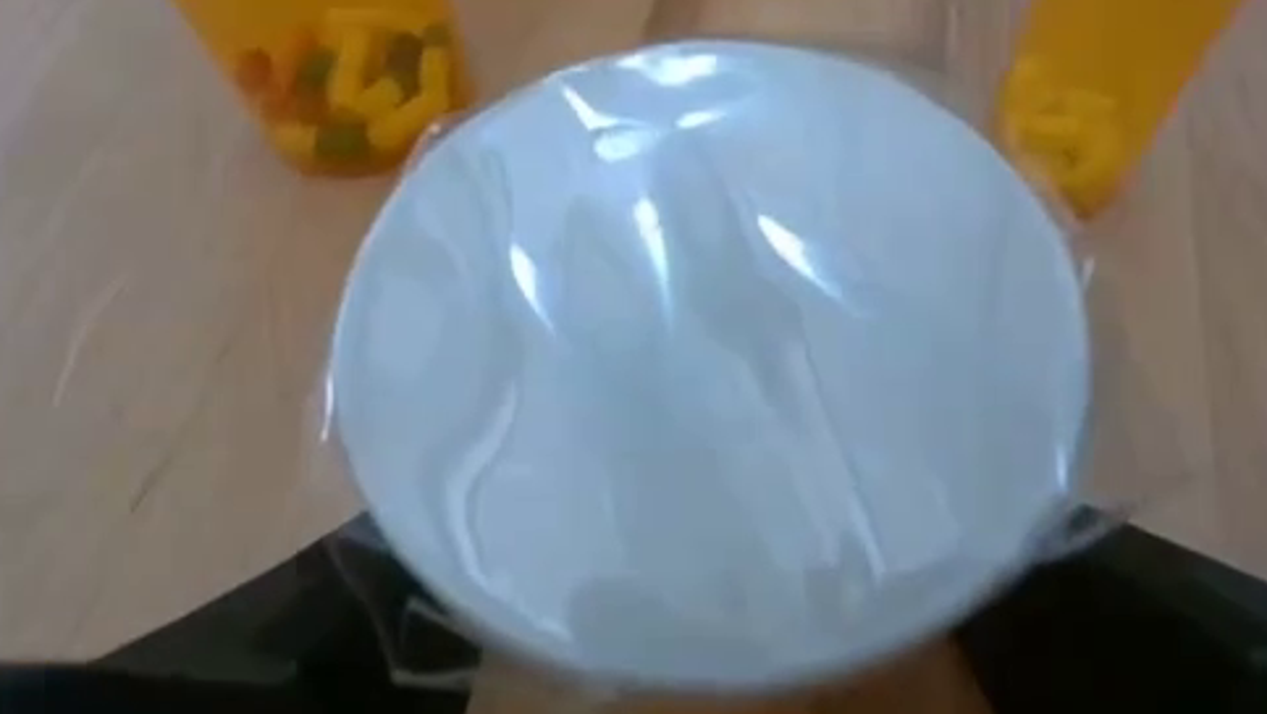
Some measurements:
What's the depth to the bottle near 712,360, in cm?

7.4 centimetres

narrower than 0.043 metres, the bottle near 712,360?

no

